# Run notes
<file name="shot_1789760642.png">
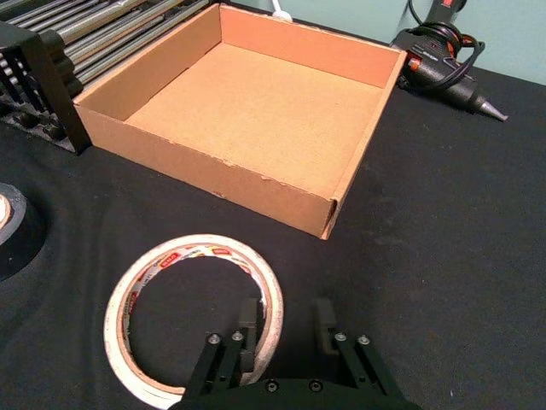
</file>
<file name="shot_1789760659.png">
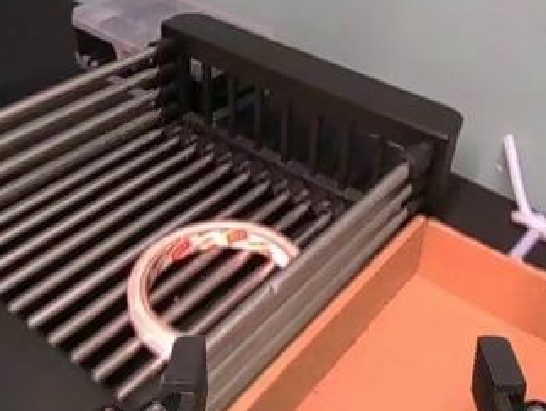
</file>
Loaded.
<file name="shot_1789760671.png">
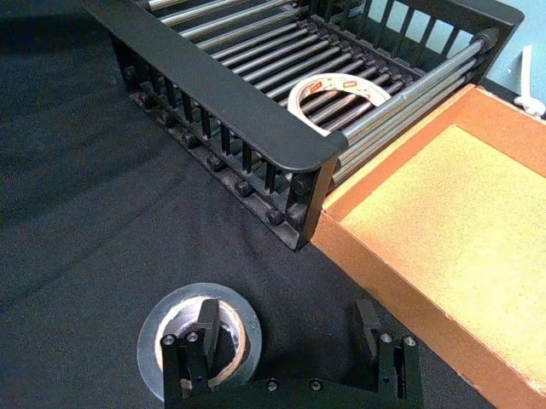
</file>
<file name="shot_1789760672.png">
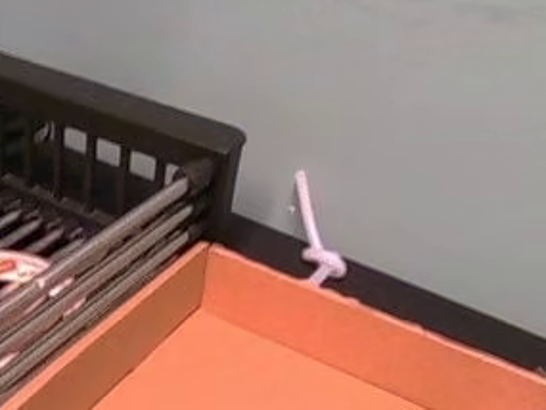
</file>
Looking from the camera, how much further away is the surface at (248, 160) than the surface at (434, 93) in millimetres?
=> 69
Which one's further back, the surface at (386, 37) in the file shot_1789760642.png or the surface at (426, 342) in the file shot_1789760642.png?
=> surface at (386, 37) in the file shot_1789760642.png
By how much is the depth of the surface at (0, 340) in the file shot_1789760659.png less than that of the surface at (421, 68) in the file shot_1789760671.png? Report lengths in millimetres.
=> 140
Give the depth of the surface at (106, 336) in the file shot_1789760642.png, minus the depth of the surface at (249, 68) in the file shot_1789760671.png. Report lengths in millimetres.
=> -155
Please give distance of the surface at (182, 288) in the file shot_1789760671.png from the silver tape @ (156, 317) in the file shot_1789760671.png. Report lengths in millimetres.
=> 20
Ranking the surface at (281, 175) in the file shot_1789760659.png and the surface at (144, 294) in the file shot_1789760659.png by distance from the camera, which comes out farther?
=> surface at (281, 175) in the file shot_1789760659.png
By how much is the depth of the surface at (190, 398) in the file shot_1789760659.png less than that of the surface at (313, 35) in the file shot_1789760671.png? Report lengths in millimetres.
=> 203
